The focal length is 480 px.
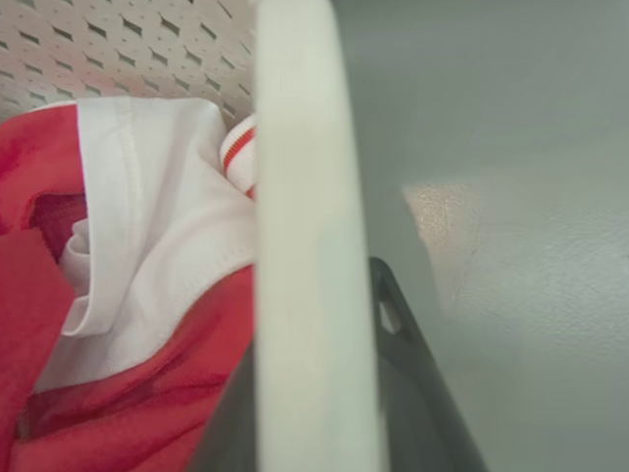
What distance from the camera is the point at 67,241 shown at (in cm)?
15.9

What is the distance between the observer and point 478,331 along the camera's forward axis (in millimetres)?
180

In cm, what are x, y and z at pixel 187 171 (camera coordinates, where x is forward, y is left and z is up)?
(15.1, 3.8, 2.0)

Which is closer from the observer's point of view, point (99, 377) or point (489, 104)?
point (99, 377)

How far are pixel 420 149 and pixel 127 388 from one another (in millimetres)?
140

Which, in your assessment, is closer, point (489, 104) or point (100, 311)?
point (100, 311)

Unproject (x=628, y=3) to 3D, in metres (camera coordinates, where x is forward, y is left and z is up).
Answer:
(0.184, -0.125, 0.093)

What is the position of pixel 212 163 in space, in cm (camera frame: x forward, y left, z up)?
(15.6, 3.2, 2.3)

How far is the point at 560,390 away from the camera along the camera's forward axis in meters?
0.168

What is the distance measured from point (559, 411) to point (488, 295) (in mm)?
50

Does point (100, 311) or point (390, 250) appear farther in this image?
point (390, 250)

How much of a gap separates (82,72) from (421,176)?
0.130 m

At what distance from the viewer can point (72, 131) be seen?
0.160 metres

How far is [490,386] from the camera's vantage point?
0.175 meters

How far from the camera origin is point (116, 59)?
0.167 meters

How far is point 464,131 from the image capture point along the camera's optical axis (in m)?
0.195

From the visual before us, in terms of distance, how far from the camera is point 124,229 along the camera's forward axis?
0.143 metres

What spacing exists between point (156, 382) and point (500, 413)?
4.81 inches

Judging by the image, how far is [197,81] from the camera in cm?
17.0

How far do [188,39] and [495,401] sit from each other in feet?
0.540

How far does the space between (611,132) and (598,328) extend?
76 mm
